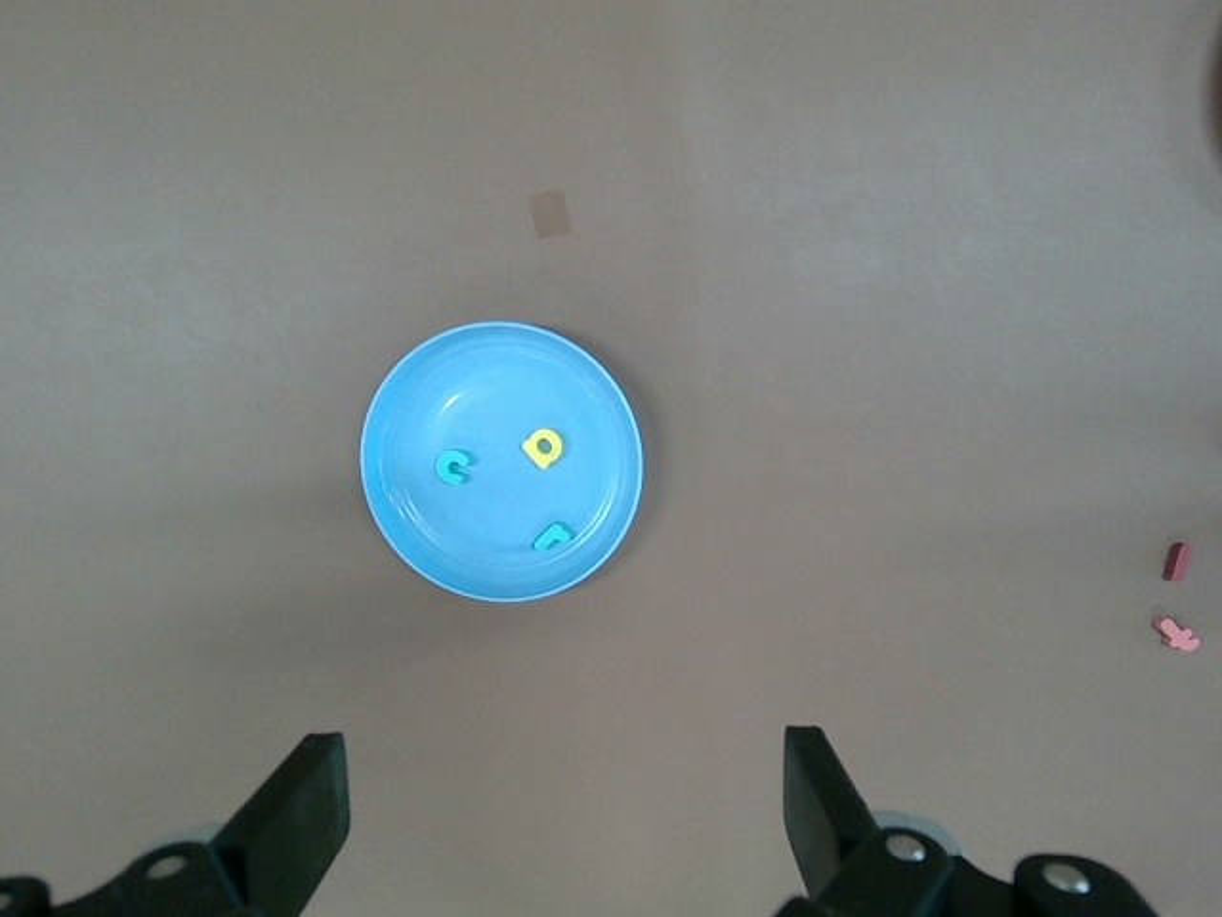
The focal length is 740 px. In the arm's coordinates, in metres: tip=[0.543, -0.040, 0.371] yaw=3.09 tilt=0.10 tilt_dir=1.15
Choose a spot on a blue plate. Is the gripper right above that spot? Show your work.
Blue plate: at (571, 404)
Going straight down, the gripper lands at: (621, 462)
Gap right in the image ≈ -0.034 m
Gap up in the image ≈ 0.041 m
Image right, in the arm's axes = (cos(yaw), sin(yaw)) = (cos(3.09), sin(3.09)) = (-0.999, 0.052)
Image up, in the arm's axes = (-sin(yaw), cos(yaw)) = (-0.052, -0.999)
Move = gap right × image right + gap up × image up = -0.034 × (-0.999, 0.052) + 0.041 × (-0.052, -0.999) = (0.032, -0.043) m
Goal = tip + move = (0.543, -0.040) + (0.032, -0.043) = (0.575, -0.083) m
Distance to move = √(0.032² + (-0.043)²) = 0.054 m
Lined up (within 0.02 m)? 0.054 ≥ 0.02, so no
